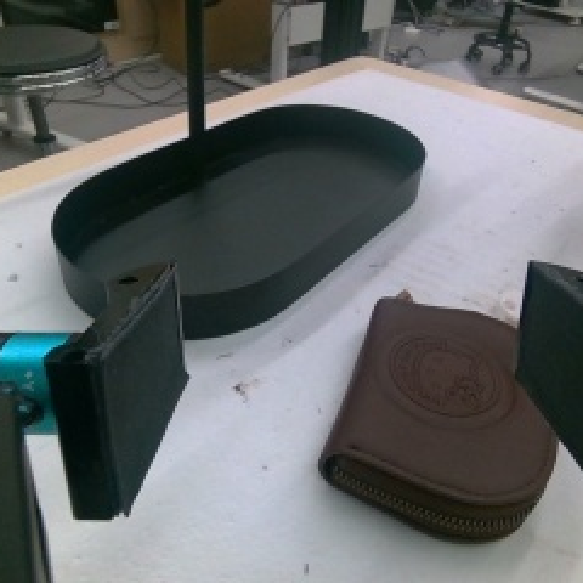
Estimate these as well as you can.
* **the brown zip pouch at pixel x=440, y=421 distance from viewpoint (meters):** 0.21
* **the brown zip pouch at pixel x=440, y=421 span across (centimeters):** 8
